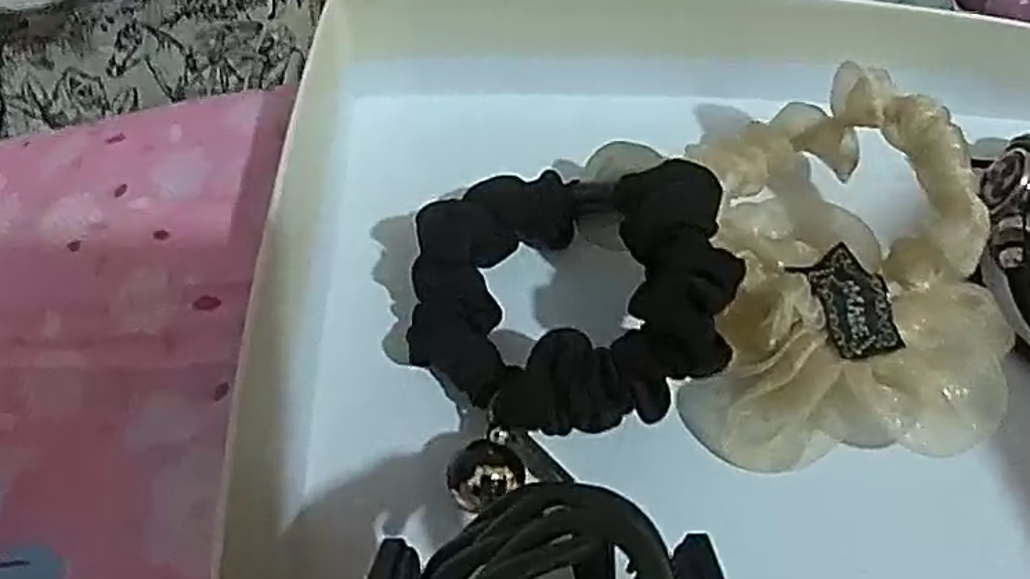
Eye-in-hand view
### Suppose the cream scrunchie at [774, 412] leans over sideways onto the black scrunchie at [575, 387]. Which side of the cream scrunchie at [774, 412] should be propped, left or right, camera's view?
Left.

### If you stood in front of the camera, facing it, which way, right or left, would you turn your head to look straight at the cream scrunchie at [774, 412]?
Left.

